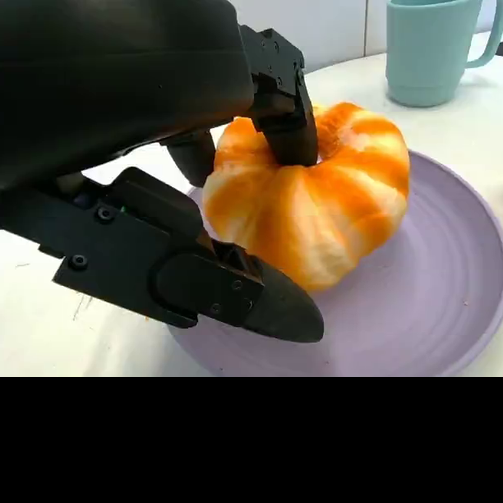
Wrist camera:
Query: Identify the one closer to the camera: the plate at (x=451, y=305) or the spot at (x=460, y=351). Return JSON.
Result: {"estimate": "spot at (x=460, y=351)"}
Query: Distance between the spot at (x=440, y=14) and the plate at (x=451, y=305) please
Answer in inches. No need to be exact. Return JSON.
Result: {"estimate_in": 9}
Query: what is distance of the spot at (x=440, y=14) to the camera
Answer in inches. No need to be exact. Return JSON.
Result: {"estimate_in": 10}
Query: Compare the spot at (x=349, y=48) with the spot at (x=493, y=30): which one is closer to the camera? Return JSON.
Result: {"estimate": "spot at (x=493, y=30)"}
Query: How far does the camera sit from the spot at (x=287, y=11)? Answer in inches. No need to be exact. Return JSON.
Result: {"estimate_in": 16}
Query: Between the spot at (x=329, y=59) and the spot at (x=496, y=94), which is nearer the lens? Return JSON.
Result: {"estimate": "spot at (x=496, y=94)"}
